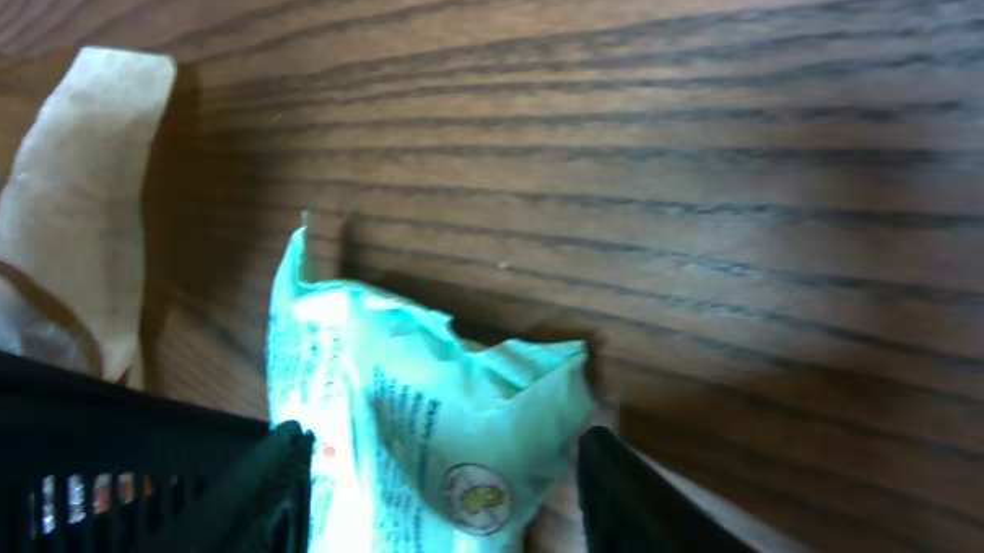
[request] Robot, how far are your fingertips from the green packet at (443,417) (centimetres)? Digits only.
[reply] 0.9
